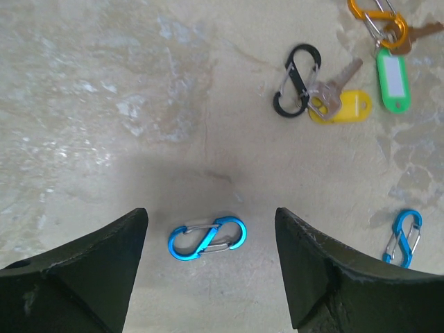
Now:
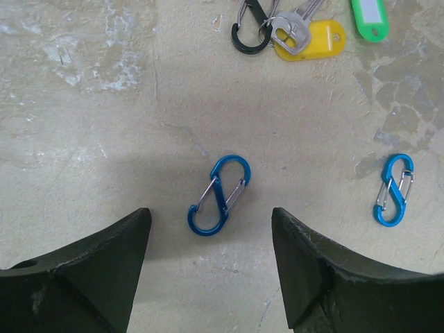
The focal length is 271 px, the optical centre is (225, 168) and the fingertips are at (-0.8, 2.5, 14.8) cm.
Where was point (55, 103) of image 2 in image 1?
[121, 150]
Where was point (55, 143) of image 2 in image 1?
[118, 183]
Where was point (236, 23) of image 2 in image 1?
[278, 92]
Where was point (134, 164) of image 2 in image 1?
[180, 205]
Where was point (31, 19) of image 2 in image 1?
[109, 80]
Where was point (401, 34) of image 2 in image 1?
[420, 104]
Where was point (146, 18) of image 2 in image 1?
[203, 82]
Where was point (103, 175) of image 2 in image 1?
[153, 213]
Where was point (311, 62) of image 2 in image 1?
[339, 125]
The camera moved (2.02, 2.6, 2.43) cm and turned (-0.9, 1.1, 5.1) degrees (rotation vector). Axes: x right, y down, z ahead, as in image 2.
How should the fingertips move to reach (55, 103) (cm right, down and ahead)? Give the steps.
Match in image 1: (121, 150)
Lens distortion: small
With the camera's turn undone = (121, 150) rotated by (0.9, -1.1, -5.1) degrees = (114, 155)
Parallax in x = 114 − 55 = 59 px
Pixels from centre = 114 − 225 = -111 px
Depth = (focal length × move right − pixels from centre × move ahead) / parallax = (271 × 2.02 − (-111) × 2.43) / 59 = (547.42 − (-269.73)) / 59 = 817.15 / 59 = 13.8 cm
Right of the camera ≈ -8.8 cm
Down from the camera ≈ -3.4 cm
From the fingertips = (right, down, depth) − fingertips = (-8.8, -3.4, 13.8) − (-0.8, 2.5, 14.8) = (-8.0, -5.9, -1.0) cm
Would the fingertips close on that exact spot? no
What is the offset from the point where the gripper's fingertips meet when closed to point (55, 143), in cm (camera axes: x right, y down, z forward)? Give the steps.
Match in image 1: (118, 183)
Lens distortion: small
With the camera's turn undone = (118, 183) rotated by (0.9, -1.1, -5.1) degrees = (114, 189)
Parallax in x = 114 − 55 = 59 px
Pixels from centre = 114 − 225 = -111 px
Depth = (focal length × move right − pixels from centre × move ahead) / parallax = (271 × 2.02 − (-111) × 2.43) / 59 = (547.42 − (-269.73)) / 59 = 817.15 / 59 = 13.8 cm
Right of the camera = (x − centre x) × depth / focal length = (55 − 225) × 13.8 / 271 = -8.7 cm
Down from the camera = (y − centre y) × depth / focal length = (143 − 168) × 13.8 / 271 = -1.3 cm
From the fingertips = (right, down, depth) − fingertips = (-8.7, -1.3, 13.8) − (-0.8, 2.5, 14.8) = (-7.9, -3.8, -1.0) cm
Would the fingertips close on that exact spot? no
